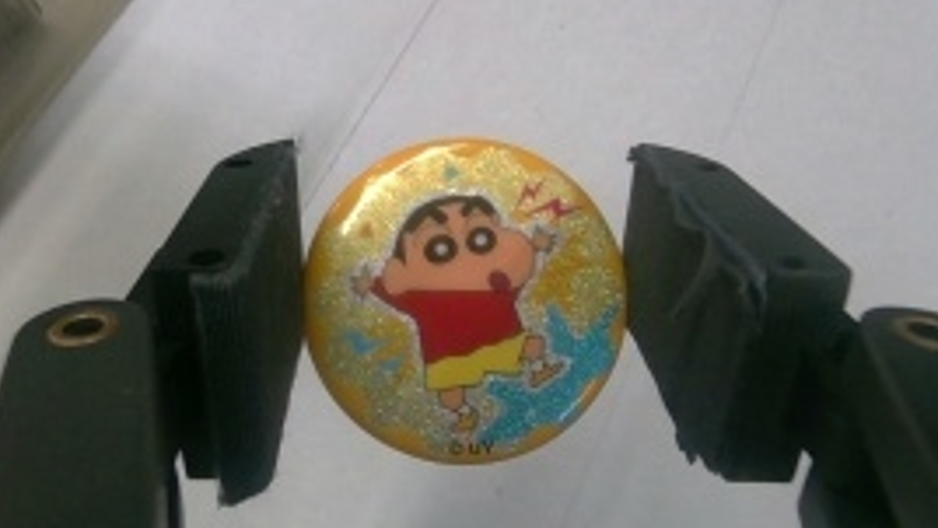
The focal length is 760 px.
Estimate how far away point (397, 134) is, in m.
0.209
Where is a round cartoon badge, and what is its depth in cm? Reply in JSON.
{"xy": [467, 267], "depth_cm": 9.3}
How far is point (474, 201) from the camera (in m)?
0.094
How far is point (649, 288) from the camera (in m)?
0.096
